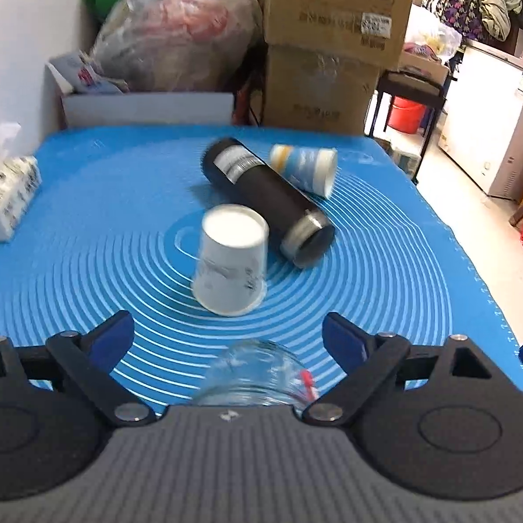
Not the length, the width: how wide is the white paper cup @ (229, 276) in cm? -> 5.6 centimeters.
The white paper cup @ (229, 276) is how far from the camera in cm? -> 26.5 centimeters.
The white paper cup @ (229, 276) length in cm? -> 9.7 centimeters.
